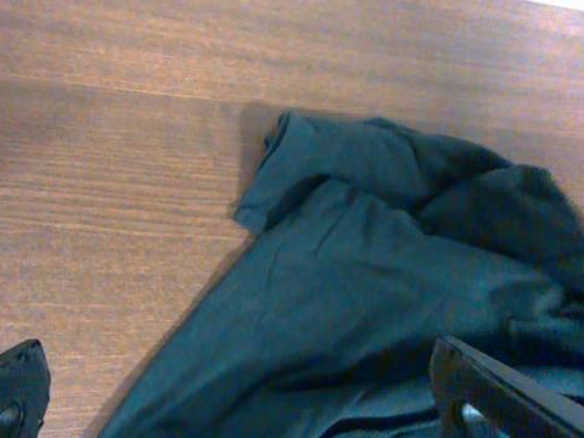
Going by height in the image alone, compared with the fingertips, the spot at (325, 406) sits lower.
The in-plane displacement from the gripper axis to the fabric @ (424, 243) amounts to 13.6 cm right and 7.3 cm down.
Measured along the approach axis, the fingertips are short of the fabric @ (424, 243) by 18.5 cm.
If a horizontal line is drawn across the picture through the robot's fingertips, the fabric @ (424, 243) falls above it.
